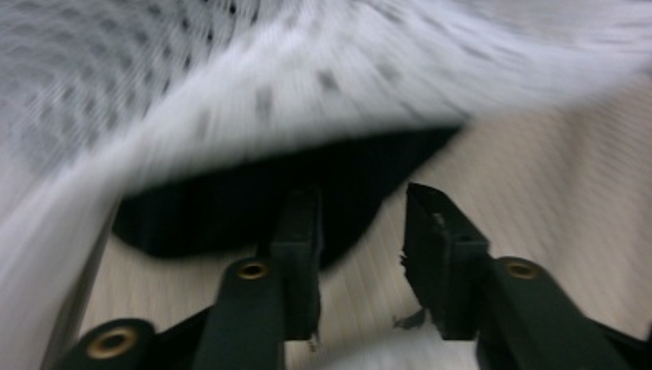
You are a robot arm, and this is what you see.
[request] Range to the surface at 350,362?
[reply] 0.129 metres
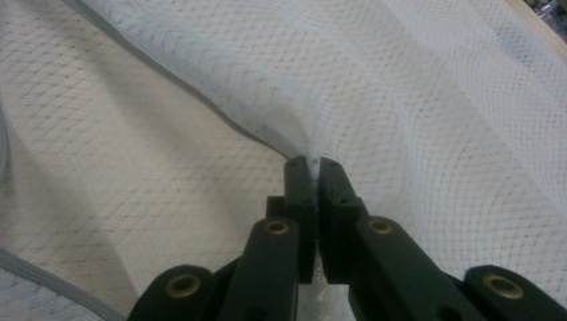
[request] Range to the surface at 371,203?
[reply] 0.173 metres
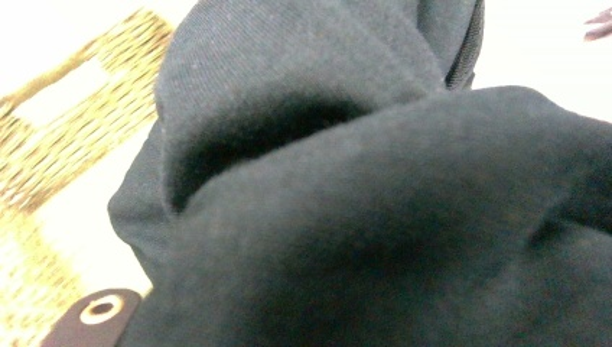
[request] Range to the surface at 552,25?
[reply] 0.410 metres
